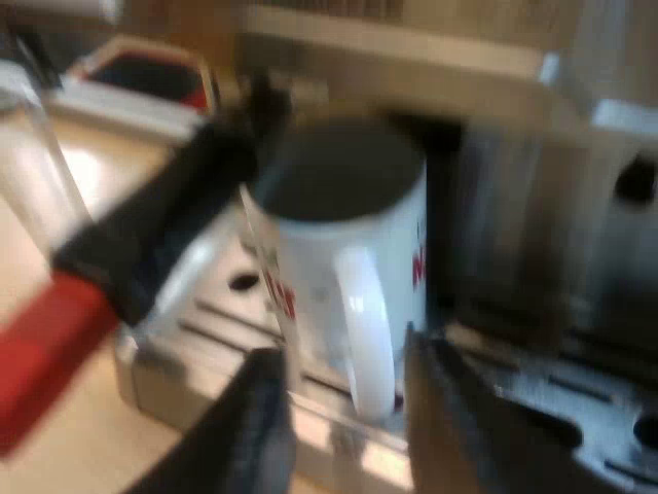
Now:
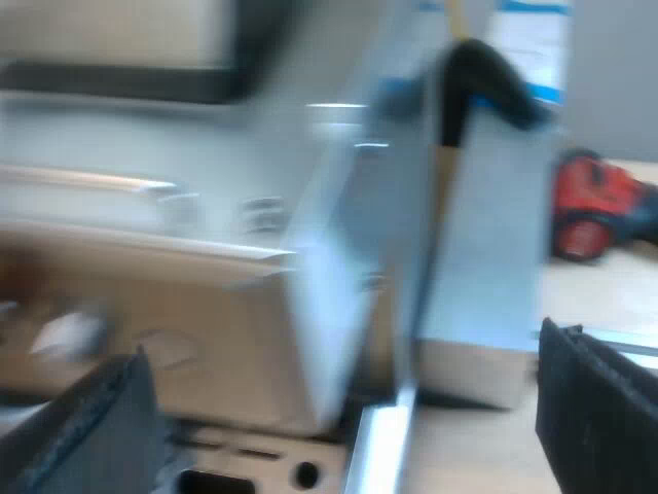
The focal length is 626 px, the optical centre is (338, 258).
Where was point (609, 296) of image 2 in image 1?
out of view
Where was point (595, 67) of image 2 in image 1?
out of view
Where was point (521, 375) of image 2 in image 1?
out of view
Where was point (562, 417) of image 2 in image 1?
on the gripper
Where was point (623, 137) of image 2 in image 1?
out of view
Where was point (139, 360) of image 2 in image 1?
on the gripper
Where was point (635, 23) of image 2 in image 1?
out of view
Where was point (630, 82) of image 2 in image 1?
out of view
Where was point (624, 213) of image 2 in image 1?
out of view
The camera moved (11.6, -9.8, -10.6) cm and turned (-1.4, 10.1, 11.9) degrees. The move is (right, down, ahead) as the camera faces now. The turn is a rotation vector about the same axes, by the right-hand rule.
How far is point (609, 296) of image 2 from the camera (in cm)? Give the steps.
Same point in image 1: out of view, so can't triangulate
Depth ≈ 53.7 cm
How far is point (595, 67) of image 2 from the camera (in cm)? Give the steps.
Same point in image 1: out of view, so can't triangulate
Depth ≈ 79.4 cm
